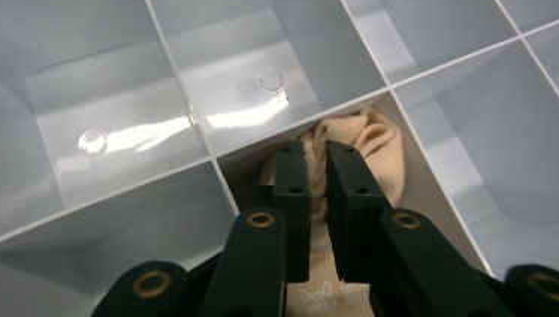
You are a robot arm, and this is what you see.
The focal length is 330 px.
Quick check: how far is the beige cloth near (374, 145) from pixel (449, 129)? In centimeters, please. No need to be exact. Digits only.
10
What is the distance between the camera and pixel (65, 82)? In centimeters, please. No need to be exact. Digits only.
14
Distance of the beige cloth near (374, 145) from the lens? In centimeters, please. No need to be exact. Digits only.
9
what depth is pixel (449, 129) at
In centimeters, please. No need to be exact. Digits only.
17
